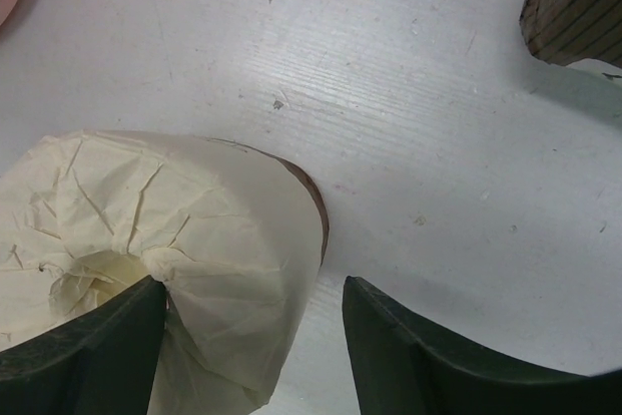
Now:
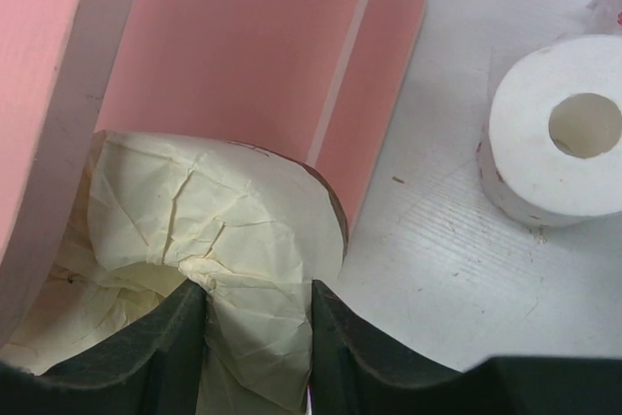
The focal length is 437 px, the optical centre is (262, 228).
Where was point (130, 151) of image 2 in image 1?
moved
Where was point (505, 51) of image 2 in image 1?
out of view
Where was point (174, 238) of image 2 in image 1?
moved
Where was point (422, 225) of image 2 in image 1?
out of view
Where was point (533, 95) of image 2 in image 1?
out of view
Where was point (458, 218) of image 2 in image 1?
out of view
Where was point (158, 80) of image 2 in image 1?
out of view
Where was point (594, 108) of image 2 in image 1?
out of view
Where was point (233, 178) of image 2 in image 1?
moved
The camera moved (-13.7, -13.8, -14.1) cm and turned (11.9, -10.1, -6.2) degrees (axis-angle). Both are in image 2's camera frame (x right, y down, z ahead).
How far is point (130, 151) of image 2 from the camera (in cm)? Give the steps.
Same point in image 1: it moved, so can't triangulate
Depth ≈ 12.8 cm
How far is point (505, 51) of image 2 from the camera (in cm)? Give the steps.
Same point in image 1: out of view, so can't triangulate
Depth ≈ 38.2 cm
